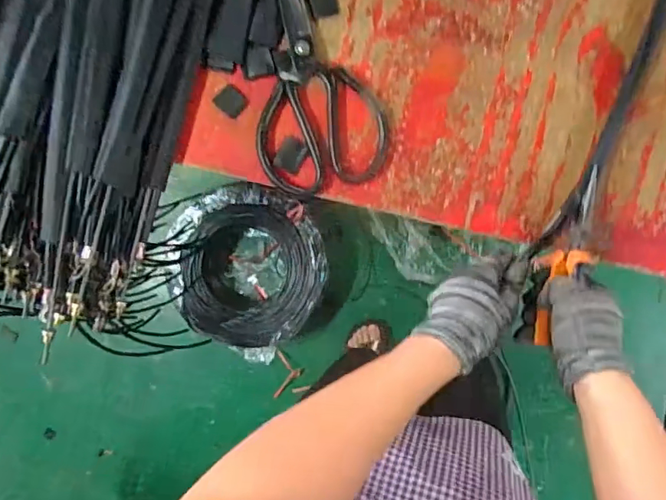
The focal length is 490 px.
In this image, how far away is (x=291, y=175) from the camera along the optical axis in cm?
45.9

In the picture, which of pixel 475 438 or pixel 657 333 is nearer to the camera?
pixel 475 438

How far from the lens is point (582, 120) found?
42.3cm

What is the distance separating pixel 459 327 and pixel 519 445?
2.982 feet

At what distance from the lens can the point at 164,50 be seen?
44.5 centimetres

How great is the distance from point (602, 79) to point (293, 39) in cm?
27.8

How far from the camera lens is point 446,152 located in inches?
17.38

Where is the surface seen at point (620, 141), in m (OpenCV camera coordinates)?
(0.260, -0.098, 0.422)

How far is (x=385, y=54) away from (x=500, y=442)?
526 mm

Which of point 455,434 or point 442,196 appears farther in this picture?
point 455,434

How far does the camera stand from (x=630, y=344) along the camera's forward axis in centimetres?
115.0

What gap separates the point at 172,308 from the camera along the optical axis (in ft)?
3.839

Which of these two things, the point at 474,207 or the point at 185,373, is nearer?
the point at 474,207

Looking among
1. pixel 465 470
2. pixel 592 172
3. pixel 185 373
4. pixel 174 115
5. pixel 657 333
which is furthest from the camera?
pixel 185 373

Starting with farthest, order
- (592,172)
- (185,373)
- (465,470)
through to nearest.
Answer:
(185,373), (465,470), (592,172)

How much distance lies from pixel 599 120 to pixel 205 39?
0.364m

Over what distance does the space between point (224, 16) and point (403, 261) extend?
83.2cm

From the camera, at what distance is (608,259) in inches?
17.12

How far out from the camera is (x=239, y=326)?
1.229 meters

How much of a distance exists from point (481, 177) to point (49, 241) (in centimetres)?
39.7

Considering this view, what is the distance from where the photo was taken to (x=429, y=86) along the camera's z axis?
1.441ft

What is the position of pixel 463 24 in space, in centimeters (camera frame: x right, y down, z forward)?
(11.9, -20.4, 43.2)

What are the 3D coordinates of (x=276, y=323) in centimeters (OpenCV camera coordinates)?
(-12.7, 16.8, 114.2)
